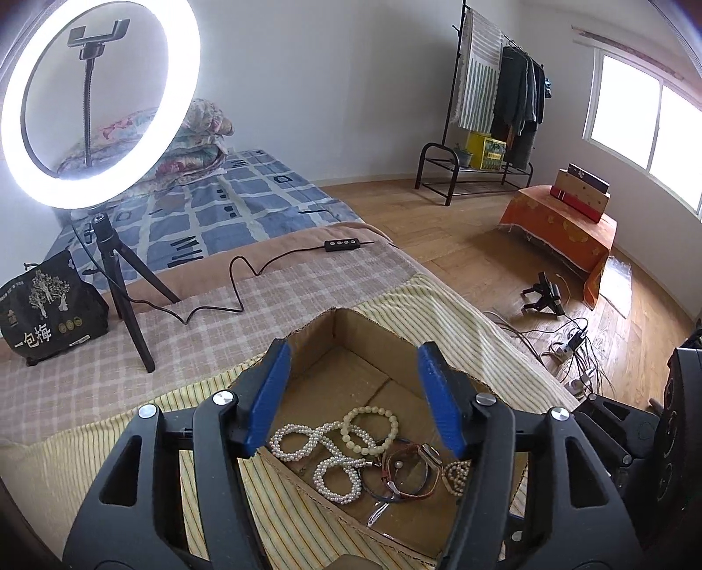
the open cardboard box at (364, 333) camera range: 29.5cm
distance from camera to the tripod at (126, 305): 24.5cm
range to the red-strapped watch at (413, 474): 20.5cm
the surface at (526, 233) camera range: 135.2cm
distant one of the surface at (346, 176), the surface at (270, 98): the surface at (346, 176)
the surface at (510, 270) or the surface at (435, 463) in front: the surface at (435, 463)
